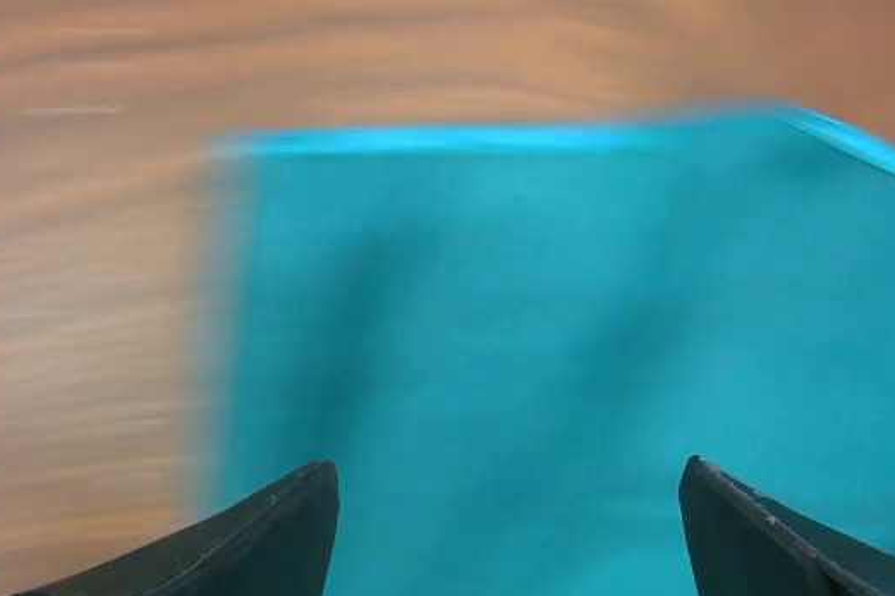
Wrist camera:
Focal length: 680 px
Would you say the teal cloth napkin near 505,322 is less than 2 inches from the gripper's fingertips? No
